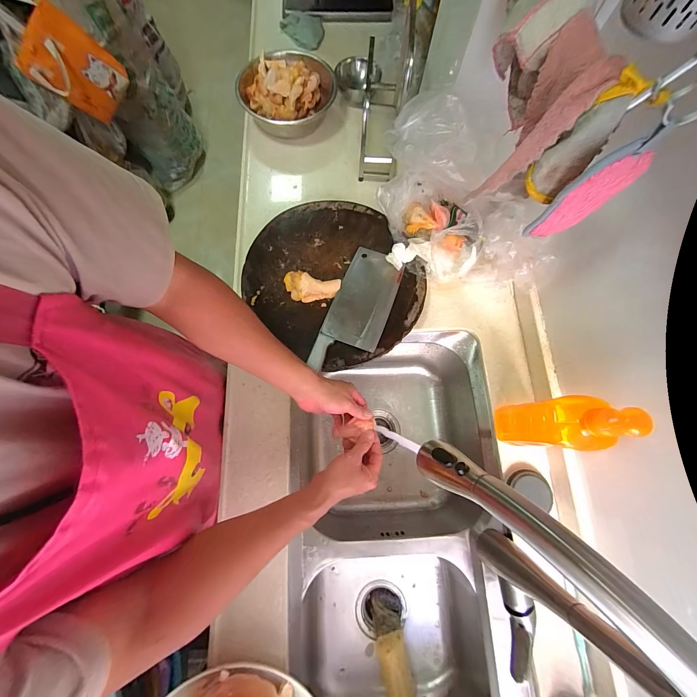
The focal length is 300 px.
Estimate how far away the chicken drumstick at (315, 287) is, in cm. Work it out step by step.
Edge pixels: (283, 278), (338, 290)
True size ≈ 11.0 cm
Size in the image = √((338 − 283)² + (290 − 278)²) = 56 px
Distance from the camera = focal length × true size ÷ size in the image = 300 × 11.0 ÷ 56 = 58.9 cm
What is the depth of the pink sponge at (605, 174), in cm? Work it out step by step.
Edge pixels: (524, 235), (670, 126)
True size ≈ 18.8 cm
Size in the image = √((670 − 524)² + (235 − 126)²) = 182 px
Distance from the camera = focal length × true size ÷ size in the image = 300 × 18.8 ÷ 182 = 31.0 cm
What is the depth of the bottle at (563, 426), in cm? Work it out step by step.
Edge pixels: (493, 423), (653, 423)
True size ≈ 24.3 cm
Size in the image = 653 − 493 = 160 px
Distance from the camera = focal length × true size ÷ size in the image = 300 × 24.3 ÷ 160 = 45.6 cm
